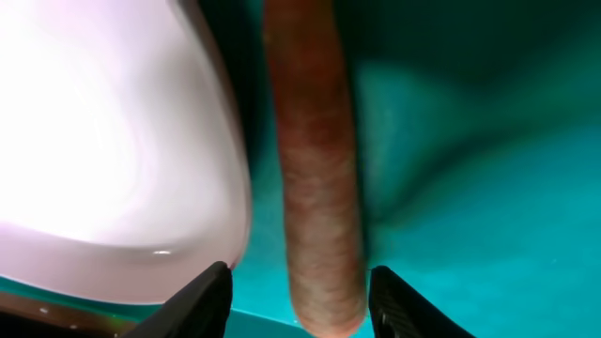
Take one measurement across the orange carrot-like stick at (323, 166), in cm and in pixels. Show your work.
Actual size: about 1.8 cm
Endpoints: (281, 171), (357, 163)
Apparent size = sqrt((357 - 281)^2 + (171 - 163)^2) = 76 px
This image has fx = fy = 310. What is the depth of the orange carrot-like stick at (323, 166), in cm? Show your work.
Distance = focal length * actual size / apparent size = 310 * 1.8 / 76 = 7.3 cm
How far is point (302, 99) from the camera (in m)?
0.061
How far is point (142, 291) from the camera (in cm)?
13.5
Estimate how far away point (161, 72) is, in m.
0.082
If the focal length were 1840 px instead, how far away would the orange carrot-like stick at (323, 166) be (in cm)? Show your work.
Distance = focal length * actual size / apparent size = 1840 * 1.8 / 76 = 43.6 cm
